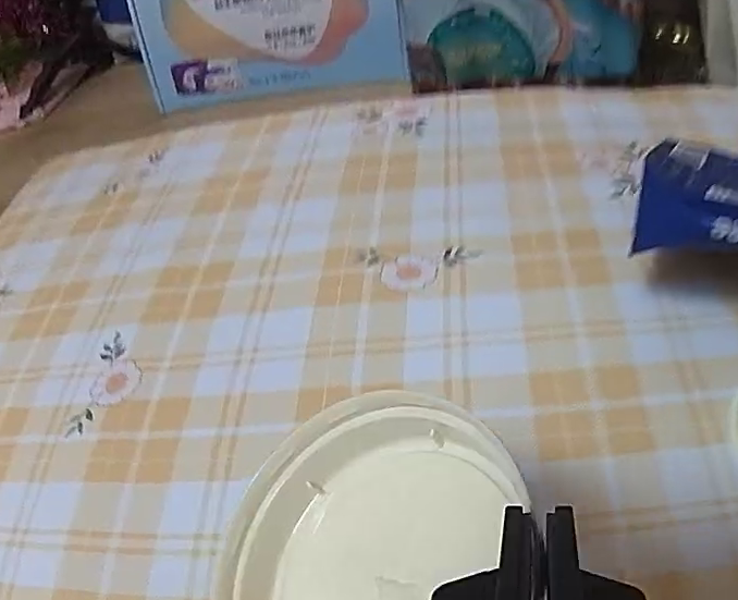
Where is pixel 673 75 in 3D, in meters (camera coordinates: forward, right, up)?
(0.562, 0.275, 0.219)

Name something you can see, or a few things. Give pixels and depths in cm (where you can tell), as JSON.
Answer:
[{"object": "desk", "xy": [211, 282], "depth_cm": 38.4}, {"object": "cream lid", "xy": [364, 554]}]

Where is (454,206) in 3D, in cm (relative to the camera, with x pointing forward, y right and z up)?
(39.7, 5.0, 5.6)

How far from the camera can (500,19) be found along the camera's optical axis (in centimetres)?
49.6

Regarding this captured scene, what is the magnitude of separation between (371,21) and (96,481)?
46.3cm

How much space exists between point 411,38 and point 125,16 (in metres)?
0.473

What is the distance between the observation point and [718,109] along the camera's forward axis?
45.1cm

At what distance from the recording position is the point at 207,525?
26.3cm

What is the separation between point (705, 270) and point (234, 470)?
25.5cm

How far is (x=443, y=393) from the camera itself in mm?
292

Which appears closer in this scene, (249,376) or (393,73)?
(249,376)

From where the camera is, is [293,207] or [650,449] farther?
[293,207]

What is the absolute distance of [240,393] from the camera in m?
0.315

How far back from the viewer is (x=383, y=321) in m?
0.333

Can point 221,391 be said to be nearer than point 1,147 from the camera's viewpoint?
Yes

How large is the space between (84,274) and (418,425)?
1.059ft

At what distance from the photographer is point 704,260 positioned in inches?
12.83

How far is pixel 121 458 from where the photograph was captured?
299 millimetres
